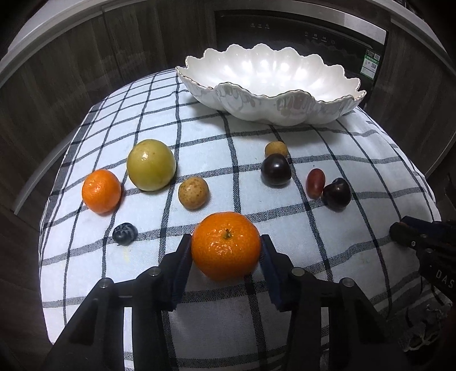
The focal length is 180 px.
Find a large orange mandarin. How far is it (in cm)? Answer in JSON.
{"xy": [225, 241], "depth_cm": 9.7}
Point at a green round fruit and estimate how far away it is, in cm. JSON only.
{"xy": [151, 163], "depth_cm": 13.8}
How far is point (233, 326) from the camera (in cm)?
9.3
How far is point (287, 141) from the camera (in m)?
0.192
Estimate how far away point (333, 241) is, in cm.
12.4
